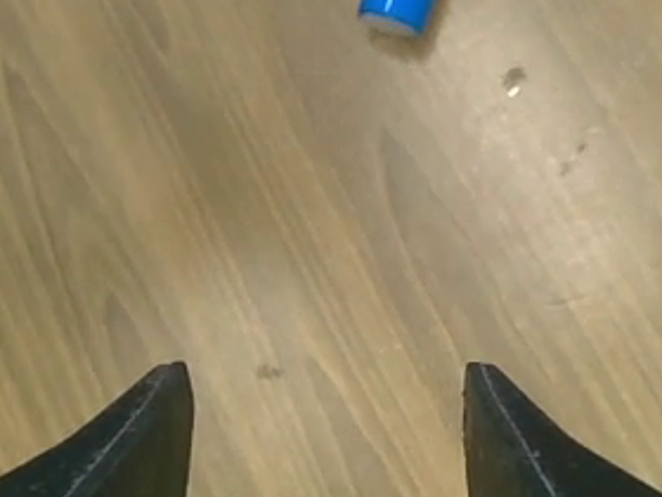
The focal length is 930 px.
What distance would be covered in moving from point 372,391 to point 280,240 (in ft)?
0.240

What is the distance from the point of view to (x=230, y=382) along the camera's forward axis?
1.255 feet

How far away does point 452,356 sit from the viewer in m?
0.361

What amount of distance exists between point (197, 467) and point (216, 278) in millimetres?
78

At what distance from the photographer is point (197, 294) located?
39.2 cm

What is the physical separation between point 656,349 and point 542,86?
0.365 feet

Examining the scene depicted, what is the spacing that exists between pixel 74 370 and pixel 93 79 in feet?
0.424

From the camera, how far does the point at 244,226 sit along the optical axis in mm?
391

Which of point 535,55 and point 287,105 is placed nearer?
point 535,55

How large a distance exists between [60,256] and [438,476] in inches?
7.46

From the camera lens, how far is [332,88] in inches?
15.36

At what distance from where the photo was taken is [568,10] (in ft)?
1.210

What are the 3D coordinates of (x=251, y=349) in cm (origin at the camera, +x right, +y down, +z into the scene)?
(-3.2, 4.1, 38.2)

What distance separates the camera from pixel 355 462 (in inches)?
14.35

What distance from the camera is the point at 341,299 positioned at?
0.376 m

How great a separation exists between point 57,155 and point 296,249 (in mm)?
121

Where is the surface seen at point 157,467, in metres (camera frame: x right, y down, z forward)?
(-0.023, 0.028, 0.121)

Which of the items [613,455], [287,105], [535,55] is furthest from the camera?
[287,105]

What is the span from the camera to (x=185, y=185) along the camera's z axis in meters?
0.401

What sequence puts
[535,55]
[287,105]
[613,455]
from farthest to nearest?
[287,105] → [535,55] → [613,455]

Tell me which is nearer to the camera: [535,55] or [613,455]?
[613,455]

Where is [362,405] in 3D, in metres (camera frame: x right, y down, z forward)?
(0.013, 0.062, 0.367)

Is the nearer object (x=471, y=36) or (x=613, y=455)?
(x=613, y=455)
